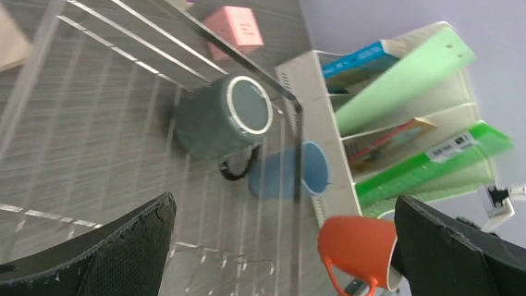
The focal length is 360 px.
(1) Across the image, toward the dish rack at <89, 147>, which way does the light blue mug at <275, 186> need to go? Left or right?
Solution: left
(2) The direction from the orange mug at <356, 244> to the light blue mug at <275, 186> in the image: down or up?
Solution: up
(3) Is the dark grey mug at <225, 117> less than 20 centimeters wide from edge to edge?
Solution: yes
(4) How must the orange mug at <356, 244> translate in the camera frame (left/right, up/down, forward/back) to arrive where the dark grey mug at <225, 117> is?
Solution: left 15 centimeters / up 15 centimeters / back 5 centimeters
(5) Image-space vertical direction of the orange mug at <356, 244> relative to the dish rack at <89, 147>: up or down?
Solution: down
